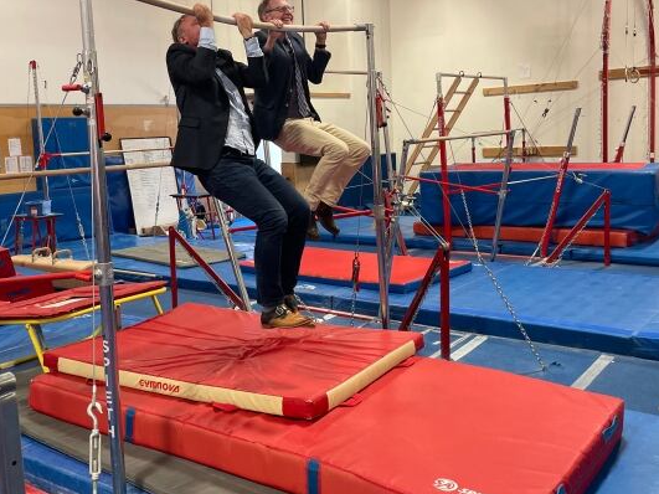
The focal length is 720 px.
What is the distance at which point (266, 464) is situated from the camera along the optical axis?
2.74 metres

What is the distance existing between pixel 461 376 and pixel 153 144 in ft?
26.1

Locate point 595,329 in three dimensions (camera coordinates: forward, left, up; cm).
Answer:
(479, -171, -53)

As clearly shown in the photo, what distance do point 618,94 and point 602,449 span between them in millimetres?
9210

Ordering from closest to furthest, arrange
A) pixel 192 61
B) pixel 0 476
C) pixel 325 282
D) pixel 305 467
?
pixel 0 476, pixel 305 467, pixel 192 61, pixel 325 282

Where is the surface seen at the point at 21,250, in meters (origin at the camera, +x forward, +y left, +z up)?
(8.39, 3.70, -0.04)

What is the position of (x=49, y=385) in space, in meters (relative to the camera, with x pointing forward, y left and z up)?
(3.56, 1.42, -0.70)

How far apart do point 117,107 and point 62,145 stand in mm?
1140

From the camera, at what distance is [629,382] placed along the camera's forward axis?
169 inches

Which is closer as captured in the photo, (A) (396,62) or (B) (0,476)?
(B) (0,476)

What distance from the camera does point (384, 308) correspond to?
4.27 m

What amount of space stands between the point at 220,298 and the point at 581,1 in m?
7.63

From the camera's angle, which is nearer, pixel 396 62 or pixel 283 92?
pixel 283 92

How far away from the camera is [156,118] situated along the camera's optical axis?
10.5 metres

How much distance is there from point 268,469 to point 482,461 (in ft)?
2.58

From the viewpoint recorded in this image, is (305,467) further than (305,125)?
No

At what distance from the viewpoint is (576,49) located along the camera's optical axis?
11.1 metres

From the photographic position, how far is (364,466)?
99.2 inches

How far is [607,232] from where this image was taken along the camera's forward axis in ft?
22.9

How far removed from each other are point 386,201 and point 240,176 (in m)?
1.68

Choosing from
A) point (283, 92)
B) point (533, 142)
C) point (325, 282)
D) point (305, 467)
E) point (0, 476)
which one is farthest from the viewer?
point (533, 142)

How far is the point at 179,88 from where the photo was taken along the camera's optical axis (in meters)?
3.44

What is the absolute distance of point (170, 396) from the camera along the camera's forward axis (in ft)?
10.7
